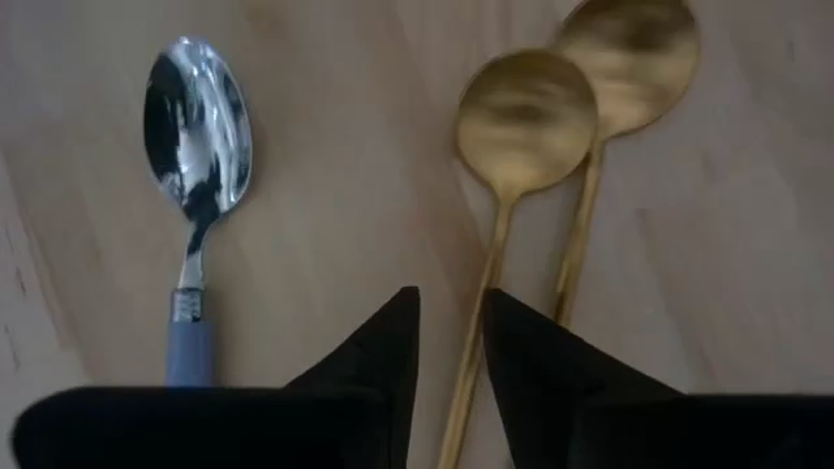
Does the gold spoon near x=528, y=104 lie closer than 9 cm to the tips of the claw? yes
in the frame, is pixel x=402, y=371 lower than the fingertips yes
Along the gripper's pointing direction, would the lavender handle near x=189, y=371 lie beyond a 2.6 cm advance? no
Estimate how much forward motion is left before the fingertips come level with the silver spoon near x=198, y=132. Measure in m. 0.033 m
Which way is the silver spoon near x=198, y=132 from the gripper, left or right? left
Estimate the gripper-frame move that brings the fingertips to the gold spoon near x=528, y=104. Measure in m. right 0.023 m / up 0.050 m / forward 0.038 m
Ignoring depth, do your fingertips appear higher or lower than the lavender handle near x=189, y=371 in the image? higher
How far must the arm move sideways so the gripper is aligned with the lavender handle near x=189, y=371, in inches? left 3.3 in
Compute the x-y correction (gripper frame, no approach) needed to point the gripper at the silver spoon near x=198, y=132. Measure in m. left 0.077 m / up 0.042 m
